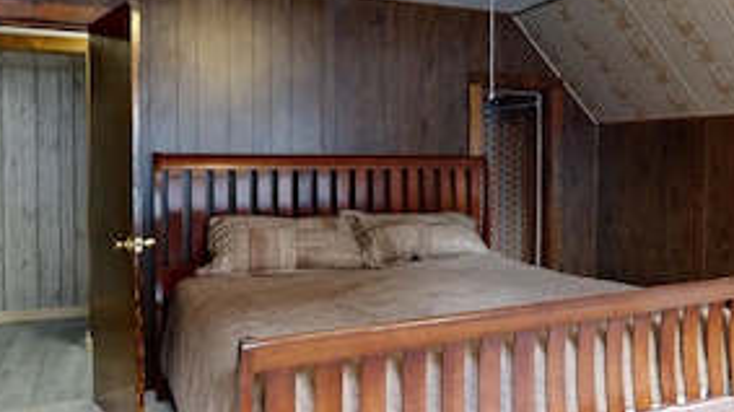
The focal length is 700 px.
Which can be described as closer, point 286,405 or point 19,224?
point 286,405

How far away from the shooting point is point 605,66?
4570mm

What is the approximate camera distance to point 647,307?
7.21ft

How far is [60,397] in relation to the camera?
4.05m

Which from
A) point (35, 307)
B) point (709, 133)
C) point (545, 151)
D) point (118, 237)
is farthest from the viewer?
point (35, 307)

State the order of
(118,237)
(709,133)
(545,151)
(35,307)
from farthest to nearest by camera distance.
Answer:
1. (35,307)
2. (545,151)
3. (709,133)
4. (118,237)

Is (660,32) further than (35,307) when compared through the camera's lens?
No

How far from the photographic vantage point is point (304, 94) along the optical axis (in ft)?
14.4

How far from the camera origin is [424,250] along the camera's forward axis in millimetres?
3852

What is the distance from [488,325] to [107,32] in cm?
251

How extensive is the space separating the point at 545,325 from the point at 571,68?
3.28 meters

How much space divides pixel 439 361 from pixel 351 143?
8.77ft

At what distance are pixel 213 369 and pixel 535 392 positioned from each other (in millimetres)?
997

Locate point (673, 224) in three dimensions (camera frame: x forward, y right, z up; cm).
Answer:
(452, 210, -12)

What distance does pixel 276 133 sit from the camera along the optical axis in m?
4.34

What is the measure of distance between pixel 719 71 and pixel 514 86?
1441 mm

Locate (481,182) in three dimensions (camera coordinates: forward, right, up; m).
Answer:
(4.58, 0.79, 0.16)

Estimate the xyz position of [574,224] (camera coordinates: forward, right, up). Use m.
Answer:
(5.16, 1.61, -0.14)

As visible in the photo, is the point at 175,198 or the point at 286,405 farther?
the point at 175,198

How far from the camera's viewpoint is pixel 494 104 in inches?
213

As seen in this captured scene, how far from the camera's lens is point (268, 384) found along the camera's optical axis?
5.84 feet

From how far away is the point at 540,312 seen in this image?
80.0 inches

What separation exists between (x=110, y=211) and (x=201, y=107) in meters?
0.93
